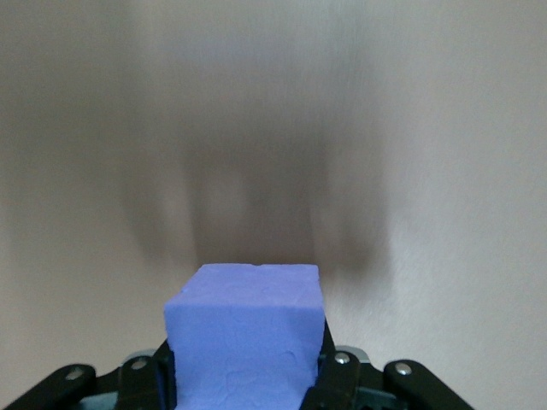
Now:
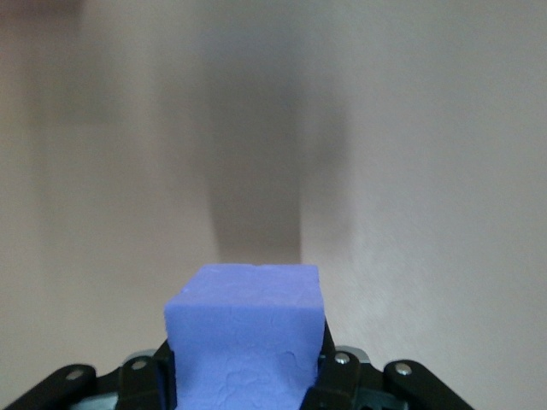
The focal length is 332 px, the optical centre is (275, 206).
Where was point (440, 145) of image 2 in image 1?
out of view
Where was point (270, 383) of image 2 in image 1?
moved
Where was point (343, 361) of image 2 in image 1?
on the gripper
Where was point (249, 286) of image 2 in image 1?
moved
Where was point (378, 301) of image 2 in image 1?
out of view
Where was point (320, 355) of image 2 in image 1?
on the gripper
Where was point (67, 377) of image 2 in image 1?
on the gripper
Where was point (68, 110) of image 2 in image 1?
out of view
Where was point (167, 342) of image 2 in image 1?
on the gripper
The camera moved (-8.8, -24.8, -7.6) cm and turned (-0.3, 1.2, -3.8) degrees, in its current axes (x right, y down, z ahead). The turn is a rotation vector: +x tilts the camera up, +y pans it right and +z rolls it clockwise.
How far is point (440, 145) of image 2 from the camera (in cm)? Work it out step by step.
Same point in image 1: out of view, so can't triangulate
Depth by eye ≈ 22.9 cm
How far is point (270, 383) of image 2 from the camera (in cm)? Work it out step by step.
Same point in image 1: it moved, so can't triangulate
Depth by eye ≈ 12.0 cm
